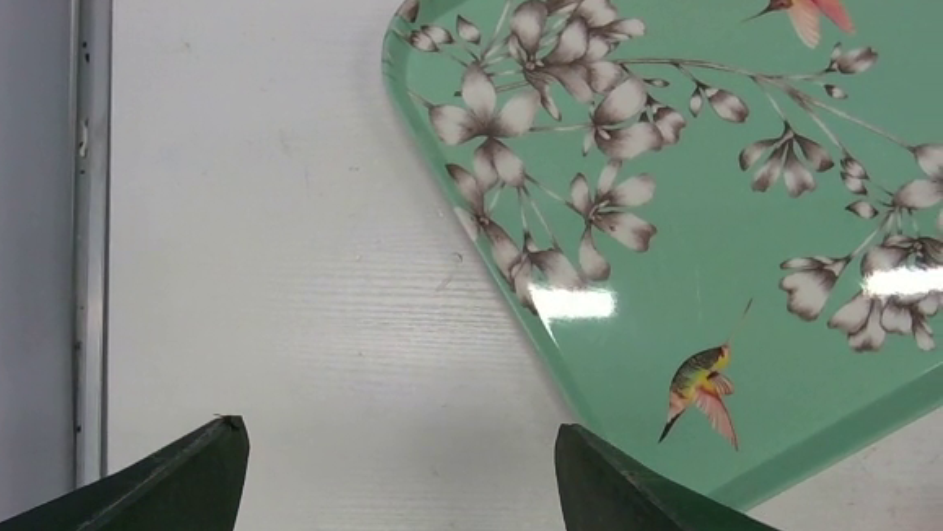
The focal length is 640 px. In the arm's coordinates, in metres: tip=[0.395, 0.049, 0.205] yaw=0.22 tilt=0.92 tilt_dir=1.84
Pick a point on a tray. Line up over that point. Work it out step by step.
Tray: pixel (748, 209)
Spot straight below the gripper: (437, 405)
Error right in the image ~ 0.157 m
Error up in the image ~ 0.101 m
Image right, in the arm's axes = (cos(yaw), sin(yaw)) = (cos(0.22), sin(0.22)) = (0.976, 0.218)
Image up, in the arm's axes = (-sin(yaw), cos(yaw)) = (-0.218, 0.976)
Move = error right * image right + error up * image up = 0.157 * (0.976, 0.218) + 0.101 * (-0.218, 0.976) = (0.131, 0.133) m
Target = tip + move = (0.395, 0.049) + (0.131, 0.133) = (0.526, 0.182) m
Distance to move = sqrt(0.131**2 + 0.133**2) = 0.187 m
Lined up to begin with (within 0.02 m)? 0.187 >= 0.02, so no
